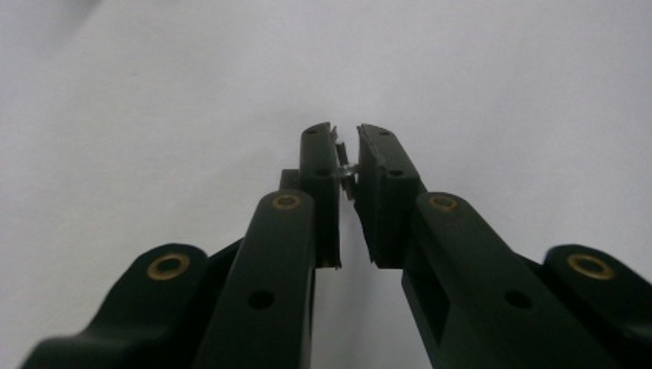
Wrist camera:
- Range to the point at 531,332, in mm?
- 49 millimeters
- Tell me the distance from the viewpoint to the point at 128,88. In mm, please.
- 117 millimeters
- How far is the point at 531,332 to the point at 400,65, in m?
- 0.106 meters
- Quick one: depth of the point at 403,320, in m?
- 0.121 meters
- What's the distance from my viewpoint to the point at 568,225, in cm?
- 13.3 centimeters
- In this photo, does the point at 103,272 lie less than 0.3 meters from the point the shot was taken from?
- yes
